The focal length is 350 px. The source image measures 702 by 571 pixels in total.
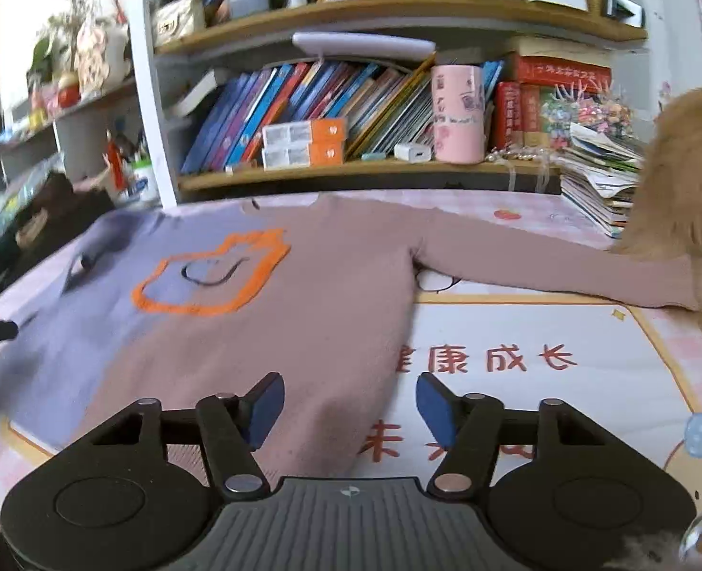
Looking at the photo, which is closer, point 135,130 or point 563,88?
point 563,88

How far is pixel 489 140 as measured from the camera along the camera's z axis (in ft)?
1.893

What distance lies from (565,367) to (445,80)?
0.466 m

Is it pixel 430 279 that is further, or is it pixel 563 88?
pixel 563 88

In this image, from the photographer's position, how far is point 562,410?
0.250ft

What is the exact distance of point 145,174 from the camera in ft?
2.233

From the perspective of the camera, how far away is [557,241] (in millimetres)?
352

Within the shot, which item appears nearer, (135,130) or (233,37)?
(233,37)

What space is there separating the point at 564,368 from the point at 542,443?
0.535 feet

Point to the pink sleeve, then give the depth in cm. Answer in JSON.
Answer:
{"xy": [550, 273], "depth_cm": 29.3}

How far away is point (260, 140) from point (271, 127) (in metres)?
0.065

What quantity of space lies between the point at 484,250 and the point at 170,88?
68.1cm

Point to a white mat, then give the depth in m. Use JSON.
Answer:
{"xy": [541, 359], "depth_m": 0.204}

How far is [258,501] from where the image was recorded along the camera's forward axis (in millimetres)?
50

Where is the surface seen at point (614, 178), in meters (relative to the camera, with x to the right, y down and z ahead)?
(0.314, -0.130, 0.325)

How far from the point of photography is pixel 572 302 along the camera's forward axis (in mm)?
251

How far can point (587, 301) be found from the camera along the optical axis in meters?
0.251

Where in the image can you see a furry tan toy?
(683, 206)

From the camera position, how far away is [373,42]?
441 mm

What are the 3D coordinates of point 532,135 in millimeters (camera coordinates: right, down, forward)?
(357, -297, 591)
